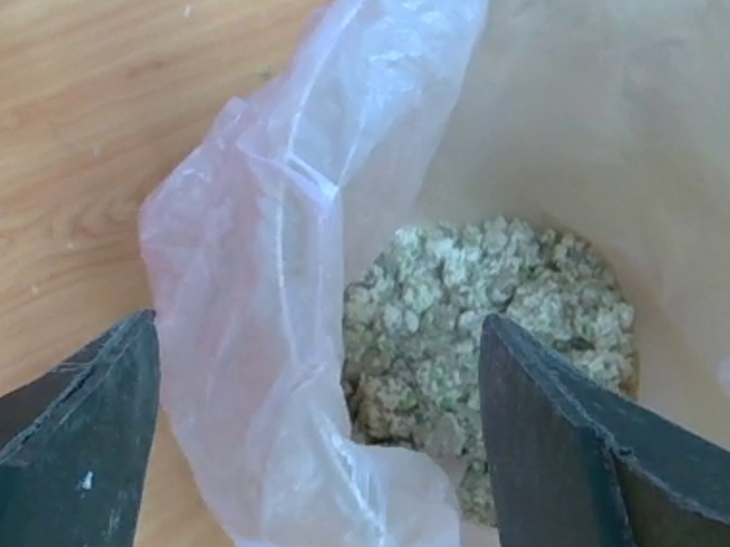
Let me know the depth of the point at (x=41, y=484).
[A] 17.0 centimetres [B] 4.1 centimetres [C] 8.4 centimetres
C
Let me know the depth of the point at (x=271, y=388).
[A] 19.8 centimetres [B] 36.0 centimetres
A
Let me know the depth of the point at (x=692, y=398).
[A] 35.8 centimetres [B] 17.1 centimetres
A
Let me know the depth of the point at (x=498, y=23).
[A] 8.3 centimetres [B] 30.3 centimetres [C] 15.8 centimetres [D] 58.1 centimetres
B
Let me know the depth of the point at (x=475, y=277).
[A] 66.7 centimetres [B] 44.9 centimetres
B
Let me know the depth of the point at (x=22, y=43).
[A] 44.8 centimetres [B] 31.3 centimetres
A
